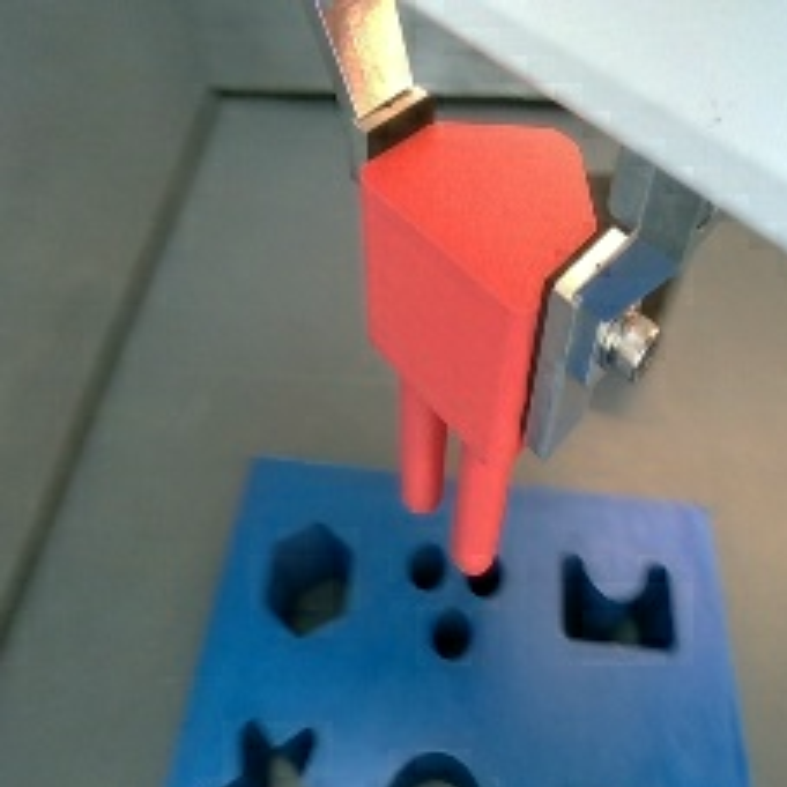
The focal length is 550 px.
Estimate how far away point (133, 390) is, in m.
0.361
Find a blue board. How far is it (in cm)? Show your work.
Position in the image: (584, 681)
Edges: (199, 674), (729, 674)
Span in pixels = 729 - 199 = 530 px
Physical span ≈ 22.7 cm
Distance = focal length * physical span / span in pixels = 550 * 22.7 / 530 = 23.6 cm
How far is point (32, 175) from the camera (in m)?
0.355
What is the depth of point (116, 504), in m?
0.324
